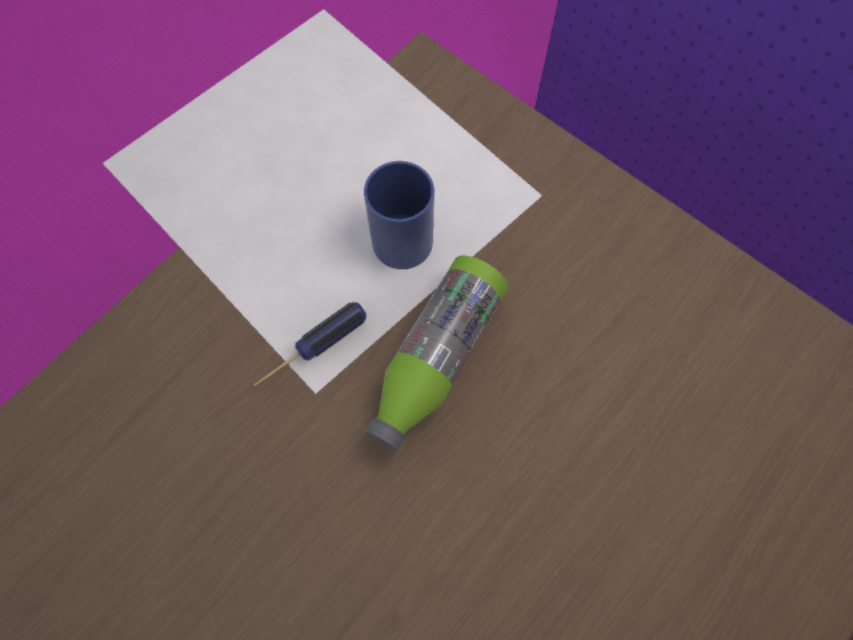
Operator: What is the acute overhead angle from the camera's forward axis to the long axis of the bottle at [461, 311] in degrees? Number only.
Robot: 30
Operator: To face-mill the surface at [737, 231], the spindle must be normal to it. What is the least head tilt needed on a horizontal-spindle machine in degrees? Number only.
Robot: 0
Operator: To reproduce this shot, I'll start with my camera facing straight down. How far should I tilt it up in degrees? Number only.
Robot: 22
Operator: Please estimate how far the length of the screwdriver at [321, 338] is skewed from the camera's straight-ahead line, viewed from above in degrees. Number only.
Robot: 52
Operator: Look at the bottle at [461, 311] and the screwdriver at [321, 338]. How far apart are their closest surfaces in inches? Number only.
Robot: 1.7
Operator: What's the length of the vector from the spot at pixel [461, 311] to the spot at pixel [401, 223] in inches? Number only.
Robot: 3.4
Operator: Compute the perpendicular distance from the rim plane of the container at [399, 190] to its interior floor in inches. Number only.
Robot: 3.2
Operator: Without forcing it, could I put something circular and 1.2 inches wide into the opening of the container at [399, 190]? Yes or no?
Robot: yes
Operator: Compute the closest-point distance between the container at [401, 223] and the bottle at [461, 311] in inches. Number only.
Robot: 1.1
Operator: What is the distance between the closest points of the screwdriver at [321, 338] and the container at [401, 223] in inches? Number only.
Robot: 1.9
